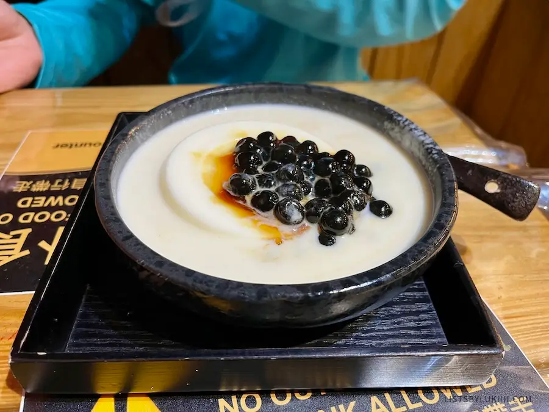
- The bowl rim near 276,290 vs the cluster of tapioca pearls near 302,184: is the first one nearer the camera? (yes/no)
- Yes
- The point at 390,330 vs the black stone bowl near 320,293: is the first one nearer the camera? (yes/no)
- No
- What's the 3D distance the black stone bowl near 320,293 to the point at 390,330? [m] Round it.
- 0.07m
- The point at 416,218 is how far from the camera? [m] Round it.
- 0.34m
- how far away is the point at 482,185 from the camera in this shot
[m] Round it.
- 0.35m
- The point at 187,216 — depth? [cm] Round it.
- 32cm
